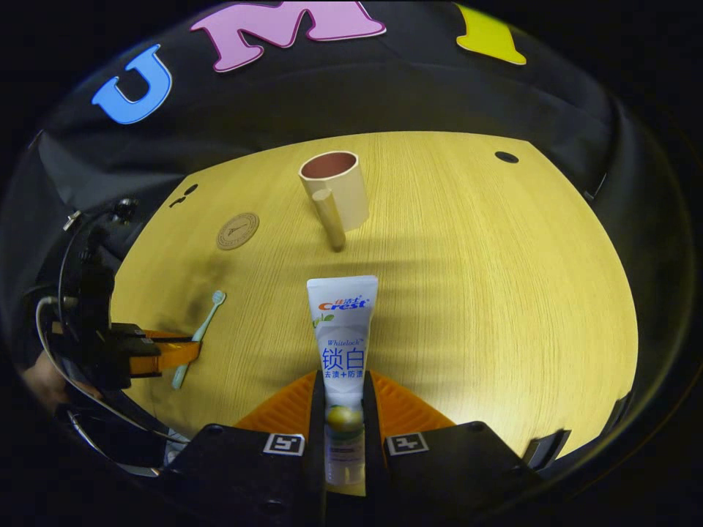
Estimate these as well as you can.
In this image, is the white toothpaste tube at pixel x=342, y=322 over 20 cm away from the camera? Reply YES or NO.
NO
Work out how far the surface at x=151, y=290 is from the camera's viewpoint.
36.4 cm
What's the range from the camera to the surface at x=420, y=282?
26.2 cm
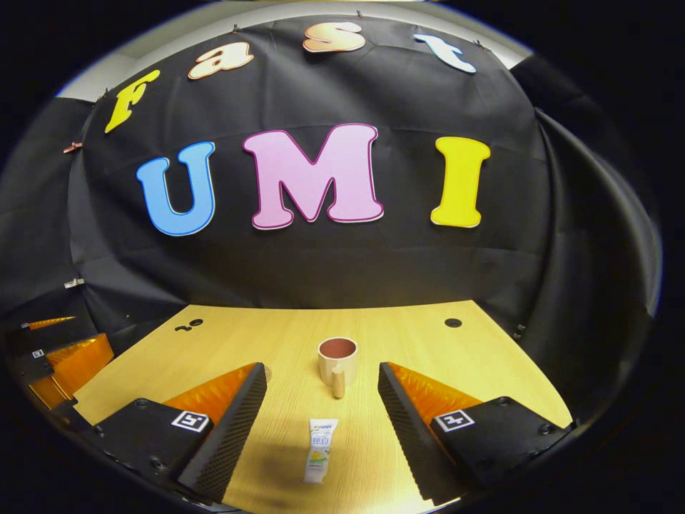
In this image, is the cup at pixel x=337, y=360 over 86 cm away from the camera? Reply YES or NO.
NO
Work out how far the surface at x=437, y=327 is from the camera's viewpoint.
58.4 cm
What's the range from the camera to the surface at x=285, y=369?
45.6 cm
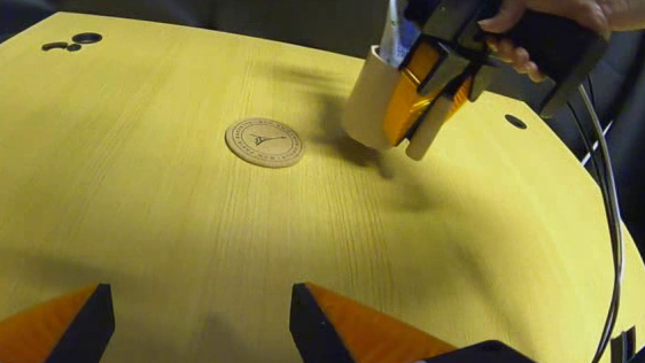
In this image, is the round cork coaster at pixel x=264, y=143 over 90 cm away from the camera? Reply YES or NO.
NO
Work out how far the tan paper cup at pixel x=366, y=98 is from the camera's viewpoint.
35.5 cm
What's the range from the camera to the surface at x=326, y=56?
65.7 cm
